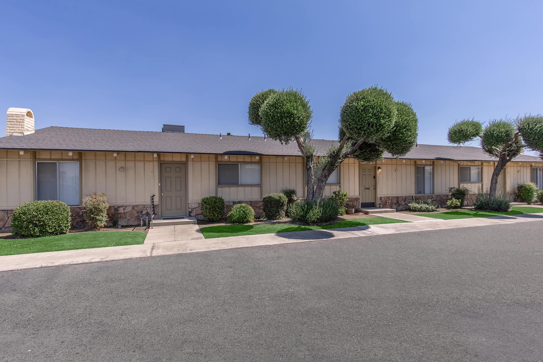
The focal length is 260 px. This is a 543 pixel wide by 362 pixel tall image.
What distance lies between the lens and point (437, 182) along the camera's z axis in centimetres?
1605

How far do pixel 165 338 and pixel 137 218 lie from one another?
8.70 metres

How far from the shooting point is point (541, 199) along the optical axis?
18359 millimetres

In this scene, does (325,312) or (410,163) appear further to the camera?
(410,163)

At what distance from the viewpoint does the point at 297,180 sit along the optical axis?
13.2 metres

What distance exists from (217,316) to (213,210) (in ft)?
25.1

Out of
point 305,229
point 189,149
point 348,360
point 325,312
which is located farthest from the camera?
point 189,149

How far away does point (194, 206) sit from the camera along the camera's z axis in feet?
37.2

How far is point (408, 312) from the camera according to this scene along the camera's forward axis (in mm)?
3516

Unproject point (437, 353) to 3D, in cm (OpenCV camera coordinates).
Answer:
(168, 175, 265)

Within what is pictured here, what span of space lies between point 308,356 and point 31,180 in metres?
11.4

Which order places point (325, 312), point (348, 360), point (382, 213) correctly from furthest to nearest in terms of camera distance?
point (382, 213)
point (325, 312)
point (348, 360)

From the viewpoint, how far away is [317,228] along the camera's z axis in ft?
31.6

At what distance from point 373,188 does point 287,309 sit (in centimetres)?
1264

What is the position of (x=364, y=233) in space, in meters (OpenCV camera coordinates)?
(3.11, 1.76, 8.77)

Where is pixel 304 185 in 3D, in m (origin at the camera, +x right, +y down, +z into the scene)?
(1.65, 0.23, 13.24)

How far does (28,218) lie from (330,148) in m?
11.2

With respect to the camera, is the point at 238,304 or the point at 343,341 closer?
the point at 343,341

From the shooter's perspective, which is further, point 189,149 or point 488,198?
point 488,198

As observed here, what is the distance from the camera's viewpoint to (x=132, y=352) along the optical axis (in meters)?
2.71

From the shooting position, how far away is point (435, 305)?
371cm

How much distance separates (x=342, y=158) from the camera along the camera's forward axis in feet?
37.4

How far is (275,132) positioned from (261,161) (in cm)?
277
